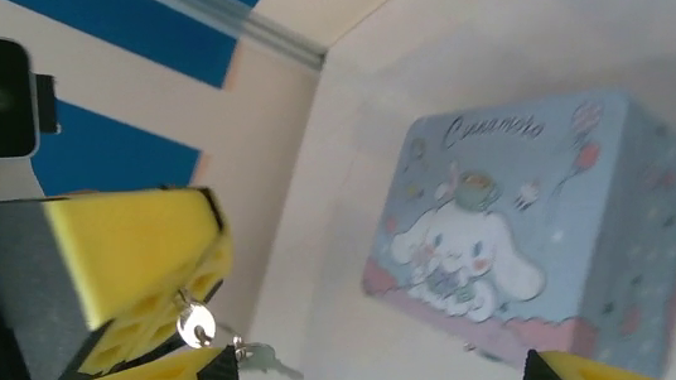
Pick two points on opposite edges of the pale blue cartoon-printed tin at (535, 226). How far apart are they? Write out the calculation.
Physical span ~ 12.6 cm
Endpoints: (505, 360), (565, 96)
Span in pixels = sqrt((565 - 505)**2 + (360 - 96)**2) = 271 px
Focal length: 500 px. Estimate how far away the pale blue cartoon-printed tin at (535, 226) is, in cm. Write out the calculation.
Distance from the camera = focal length * physical span / span in pixels = 500 * 12.6 / 271 = 23.2 cm
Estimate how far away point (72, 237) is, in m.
0.123
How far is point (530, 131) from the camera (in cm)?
25.1
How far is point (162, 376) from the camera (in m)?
0.077
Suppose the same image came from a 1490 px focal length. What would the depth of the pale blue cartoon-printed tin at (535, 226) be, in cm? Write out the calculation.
Distance from the camera = focal length * physical span / span in pixels = 1490 * 12.6 / 271 = 69.3 cm
